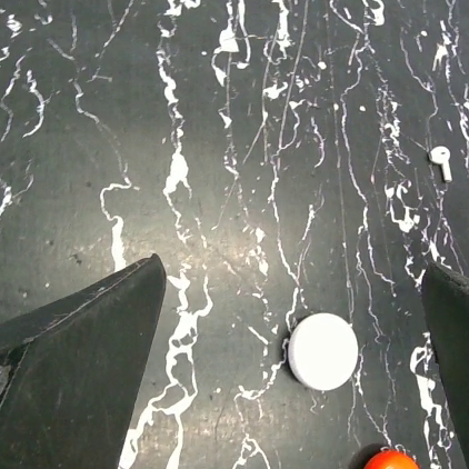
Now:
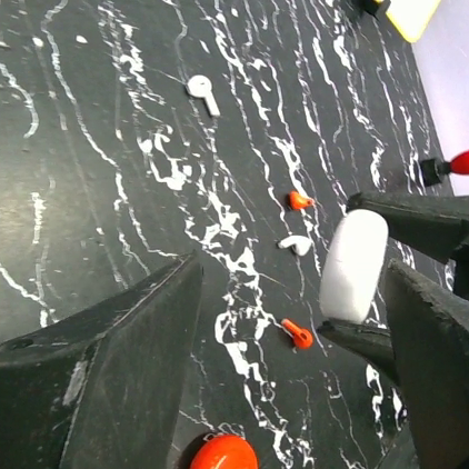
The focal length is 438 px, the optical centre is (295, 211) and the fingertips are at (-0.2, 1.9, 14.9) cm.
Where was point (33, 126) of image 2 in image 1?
[321, 160]
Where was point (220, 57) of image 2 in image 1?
[461, 135]
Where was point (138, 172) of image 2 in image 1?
[379, 210]
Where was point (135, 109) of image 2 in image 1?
[387, 163]
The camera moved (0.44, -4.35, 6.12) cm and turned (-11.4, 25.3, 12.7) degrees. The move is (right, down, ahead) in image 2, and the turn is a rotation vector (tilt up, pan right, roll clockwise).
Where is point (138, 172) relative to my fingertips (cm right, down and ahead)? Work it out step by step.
Match in image 1: (379, 210)
Lens distortion: small
Without the rotation = (379, 210) rotated by (11.4, -25.3, -12.7) degrees = (170, 123)
Disparity in y = 123 - 172 = -49 px
Pixels from centre = 123 - 211 = -88 px
Depth = (focal length * move down - pixels from centre * move ahead) / disparity = (438 * (-4.35) - (-88) * 6.12) / (-49) = (-1905.3 - (-538.56)) / (-49) = -1366.74 / (-49) = 27.9 cm
Right of the camera = (x - centre x) * depth / focal length = (138 - 295) * 27.9 / 438 = -10.0 cm
Down from the camera = (y - centre y) * depth / focal length = (172 - 211) * 27.9 / 438 = -2.5 cm
From the fingertips = (right, down, depth) - fingertips = (-10.0, -2.5, 27.9) - (-0.2, 1.9, 14.9) = (-9.8, -4.4, 13.0) cm
Between the fingers? no
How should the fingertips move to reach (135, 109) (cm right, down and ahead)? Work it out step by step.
Match in image 1: (387, 163)
Lens distortion: small
Without the rotation = (387, 163) rotated by (11.4, -25.3, -12.7) degrees = (167, 72)
Disparity in y = 72 - 109 = -37 px
Pixels from centre = 72 - 211 = -139 px
Depth = (focal length * move down - pixels from centre * move ahead) / disparity = (438 * (-4.35) - (-139) * 6.12) / (-37) = (-1905.3 - (-850.68)) / (-37) = -1054.62 / (-37) = 28.5 cm
Right of the camera ≈ -10.6 cm
Down from the camera ≈ -6.8 cm
From the fingertips = (right, down, depth) - fingertips = (-10.6, -6.8, 28.5) - (-0.2, 1.9, 14.9) = (-10.4, -8.7, 13.6) cm
Between the fingers? no
